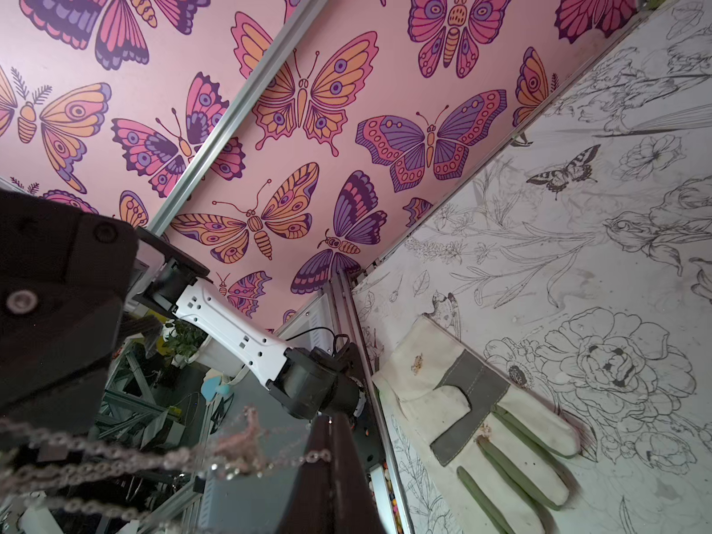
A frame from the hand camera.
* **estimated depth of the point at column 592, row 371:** 32 centimeters
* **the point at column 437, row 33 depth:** 52 centimeters
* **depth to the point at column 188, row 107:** 50 centimeters
